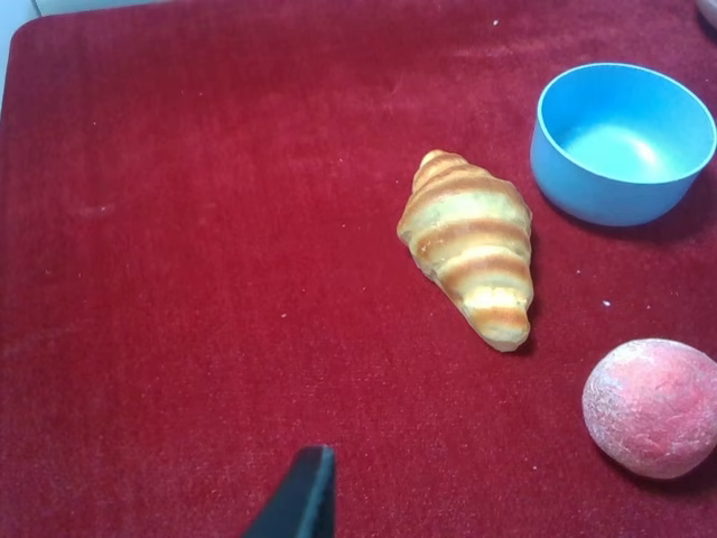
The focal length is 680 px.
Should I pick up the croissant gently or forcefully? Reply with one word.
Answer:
Gently
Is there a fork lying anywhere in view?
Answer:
No, no fork is visible.
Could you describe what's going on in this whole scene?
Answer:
A few objects sit on a deep red, velvety surface, mostly toward the right side. There is a golden-brown croissant, an empty blue bowl and a round pinkish item that looks like a peach. A dark, blurry shape pokes in at the bottom edge, probably part of the gripper.
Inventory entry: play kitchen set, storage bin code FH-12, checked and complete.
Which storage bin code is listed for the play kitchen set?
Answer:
FH-12
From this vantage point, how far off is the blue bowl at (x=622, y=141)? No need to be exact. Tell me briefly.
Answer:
Somewhere near 19 in.
